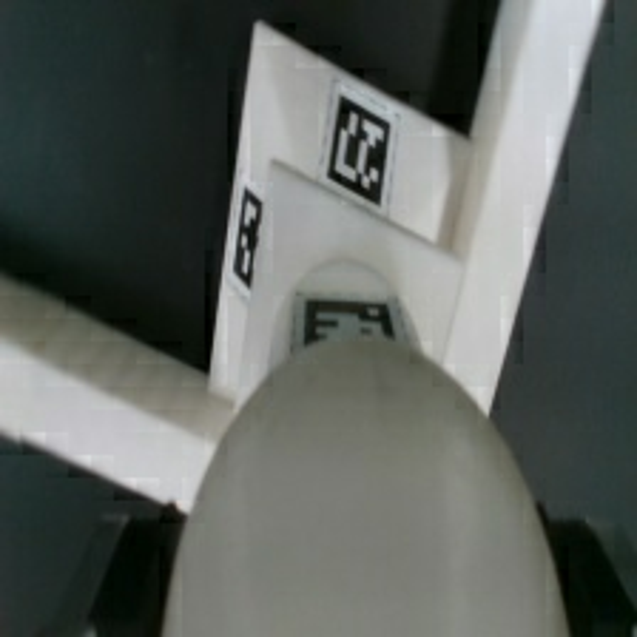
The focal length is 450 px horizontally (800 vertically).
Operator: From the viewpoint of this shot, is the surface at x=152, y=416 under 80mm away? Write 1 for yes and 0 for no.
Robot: 0
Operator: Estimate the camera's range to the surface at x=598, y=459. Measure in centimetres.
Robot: about 20.6cm
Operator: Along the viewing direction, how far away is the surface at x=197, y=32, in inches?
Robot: about 6.8in
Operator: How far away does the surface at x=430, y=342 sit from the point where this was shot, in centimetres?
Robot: about 12.7cm
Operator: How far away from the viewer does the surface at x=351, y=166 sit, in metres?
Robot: about 0.160m
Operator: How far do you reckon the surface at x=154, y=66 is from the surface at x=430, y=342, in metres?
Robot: about 0.122m
